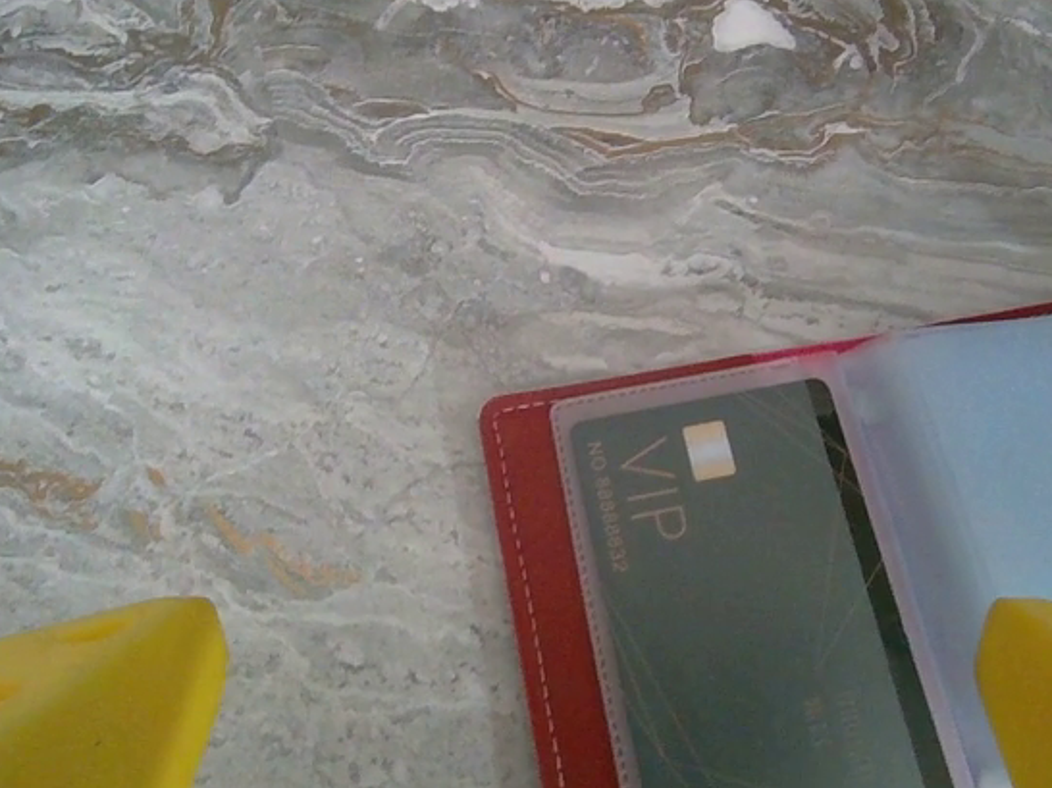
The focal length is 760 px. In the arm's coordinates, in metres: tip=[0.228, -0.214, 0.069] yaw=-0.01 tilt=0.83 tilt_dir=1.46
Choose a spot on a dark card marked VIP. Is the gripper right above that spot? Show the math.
Dark card marked VIP: at (754, 607)
Going straight down, the gripper lands at: (573, 646)
Gap right in the picture ~ 0.033 m
Gap up in the picture ~ 0.006 m
Picture right, in the arm's axes = (cos(yaw), sin(yaw)) = (cos(-0.01), sin(-0.01)) = (1.000, -0.010)
Picture up, in the arm's axes = (-sin(yaw), cos(yaw)) = (0.010, 1.000)
Move = gap right * picture right + gap up * picture up = 0.033 * (1.000, -0.010) + 0.006 * (0.010, 1.000) = (0.033, 0.006) m
Target = tip + move = (0.228, -0.214) + (0.033, 0.006) = (0.261, -0.208) m
Distance to move = sqrt(0.033**2 + 0.006**2) = 0.034 m
Lined up (within 0.02 m)? 0.034 >= 0.02, so no
